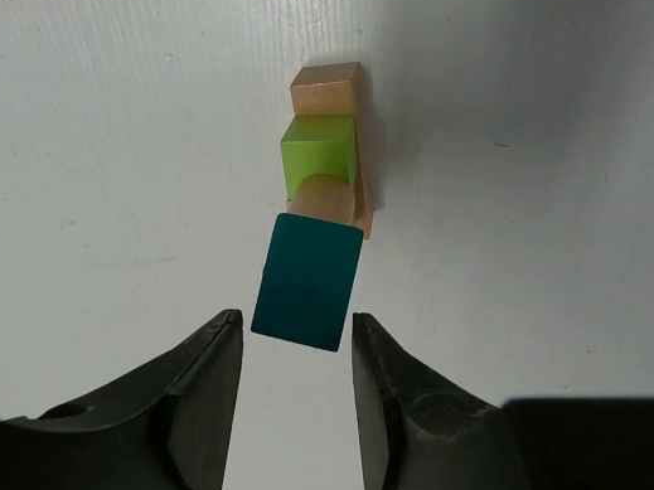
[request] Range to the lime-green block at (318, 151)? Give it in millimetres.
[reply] 185 millimetres
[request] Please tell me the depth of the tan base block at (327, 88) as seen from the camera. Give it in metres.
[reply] 0.196 metres
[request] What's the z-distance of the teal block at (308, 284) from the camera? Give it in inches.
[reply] 5.5 inches
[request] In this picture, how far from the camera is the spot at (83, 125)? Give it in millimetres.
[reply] 250 millimetres
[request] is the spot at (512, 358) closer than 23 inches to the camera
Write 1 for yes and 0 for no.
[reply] 1
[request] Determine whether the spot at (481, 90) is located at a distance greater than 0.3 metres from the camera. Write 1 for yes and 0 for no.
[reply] 0
